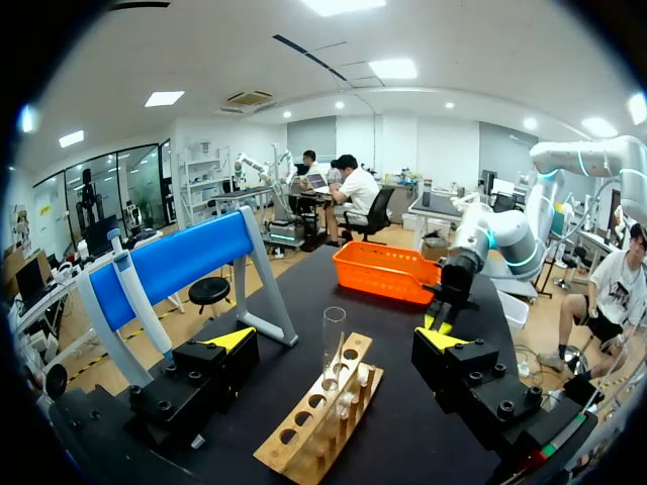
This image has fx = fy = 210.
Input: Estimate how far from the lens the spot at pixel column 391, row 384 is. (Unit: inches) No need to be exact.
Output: ~12 inches.
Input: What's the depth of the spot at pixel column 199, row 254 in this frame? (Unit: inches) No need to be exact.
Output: ~10 inches.
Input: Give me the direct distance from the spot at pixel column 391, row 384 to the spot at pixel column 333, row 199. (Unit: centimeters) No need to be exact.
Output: ~226 centimeters.
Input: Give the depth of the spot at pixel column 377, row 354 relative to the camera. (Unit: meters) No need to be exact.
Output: ~0.38 meters.
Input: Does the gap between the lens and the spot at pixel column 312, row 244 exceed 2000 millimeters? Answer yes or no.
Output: Yes.
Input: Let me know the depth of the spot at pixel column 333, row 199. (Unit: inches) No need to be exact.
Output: ~95 inches.
